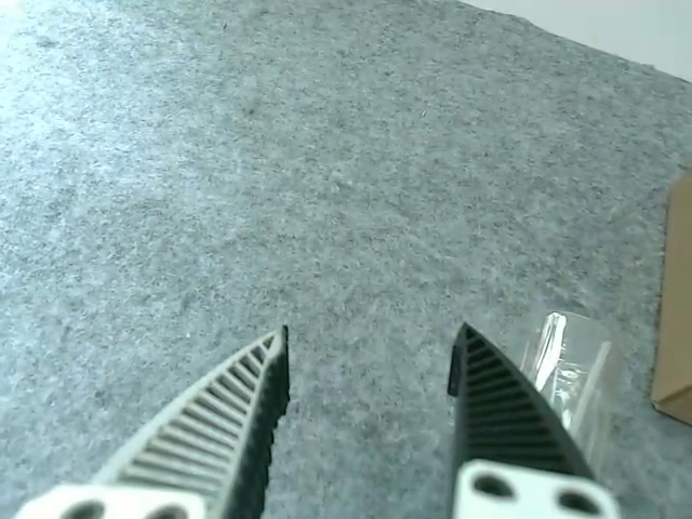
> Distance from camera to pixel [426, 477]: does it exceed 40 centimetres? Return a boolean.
False
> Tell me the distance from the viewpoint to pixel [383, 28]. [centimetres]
About 32.6 centimetres
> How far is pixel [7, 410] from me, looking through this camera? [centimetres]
About 18.5 centimetres
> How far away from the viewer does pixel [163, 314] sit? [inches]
About 8.2 inches
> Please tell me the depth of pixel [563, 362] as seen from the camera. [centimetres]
About 20.9 centimetres
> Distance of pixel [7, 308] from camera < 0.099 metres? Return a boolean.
False
